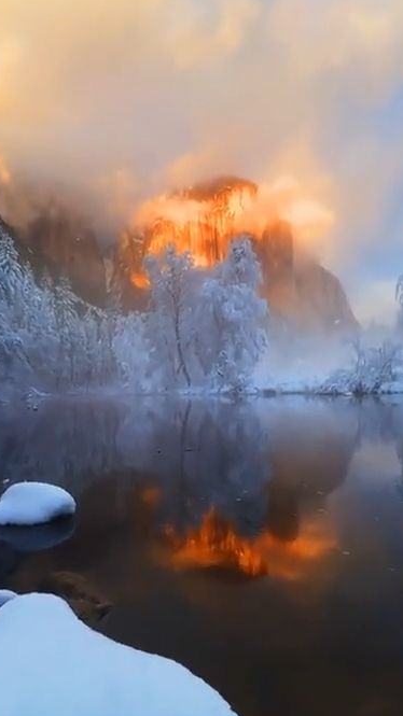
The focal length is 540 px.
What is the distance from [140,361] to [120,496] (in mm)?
57590

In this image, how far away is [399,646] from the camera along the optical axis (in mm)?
4811

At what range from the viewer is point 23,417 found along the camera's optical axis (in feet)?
103

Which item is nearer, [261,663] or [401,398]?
[261,663]

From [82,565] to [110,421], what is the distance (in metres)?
21.7

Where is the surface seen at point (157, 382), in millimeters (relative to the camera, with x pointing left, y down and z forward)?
(5058, 3030, 62557)

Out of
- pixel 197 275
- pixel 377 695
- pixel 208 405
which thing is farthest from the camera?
pixel 197 275

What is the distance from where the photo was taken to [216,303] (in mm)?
52837

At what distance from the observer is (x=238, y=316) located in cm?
5214

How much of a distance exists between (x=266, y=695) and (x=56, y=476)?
10300 millimetres

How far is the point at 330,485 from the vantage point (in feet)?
39.3

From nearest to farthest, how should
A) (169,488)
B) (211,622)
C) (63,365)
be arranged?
(211,622) → (169,488) → (63,365)

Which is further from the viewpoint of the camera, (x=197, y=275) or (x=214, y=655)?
(x=197, y=275)

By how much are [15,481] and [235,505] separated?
18.2 ft

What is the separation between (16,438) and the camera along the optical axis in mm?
20697

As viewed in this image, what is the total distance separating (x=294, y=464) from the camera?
14605mm

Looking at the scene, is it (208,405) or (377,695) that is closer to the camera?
(377,695)

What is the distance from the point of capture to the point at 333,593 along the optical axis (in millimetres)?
6060

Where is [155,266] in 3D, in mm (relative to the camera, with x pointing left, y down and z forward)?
(4757, -9224, 57470)

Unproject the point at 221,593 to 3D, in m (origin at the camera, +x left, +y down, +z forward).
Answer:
(-0.24, 2.81, 6.14)

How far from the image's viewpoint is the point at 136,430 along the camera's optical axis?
24215 millimetres

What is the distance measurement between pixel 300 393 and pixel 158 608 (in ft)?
176

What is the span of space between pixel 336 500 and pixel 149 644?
650 centimetres
